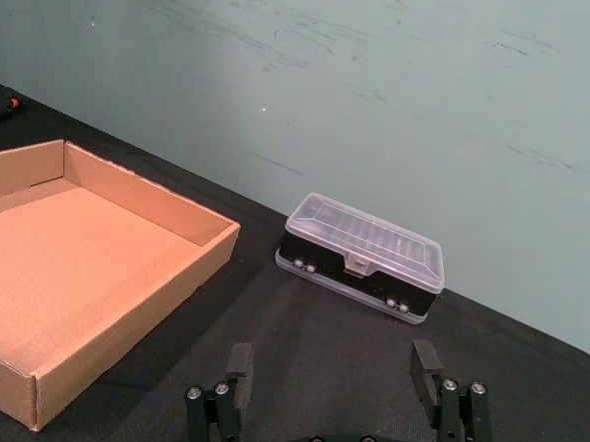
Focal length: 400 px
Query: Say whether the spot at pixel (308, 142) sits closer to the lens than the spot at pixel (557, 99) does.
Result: No
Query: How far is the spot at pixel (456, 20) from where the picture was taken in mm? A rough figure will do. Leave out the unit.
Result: 569
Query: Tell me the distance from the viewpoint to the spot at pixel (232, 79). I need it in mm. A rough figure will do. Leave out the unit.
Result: 726
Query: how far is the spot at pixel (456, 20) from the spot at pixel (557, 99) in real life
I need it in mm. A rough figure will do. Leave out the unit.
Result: 187
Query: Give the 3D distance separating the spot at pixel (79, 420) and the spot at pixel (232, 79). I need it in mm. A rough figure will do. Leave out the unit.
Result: 635
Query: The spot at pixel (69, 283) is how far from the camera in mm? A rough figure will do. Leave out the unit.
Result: 285
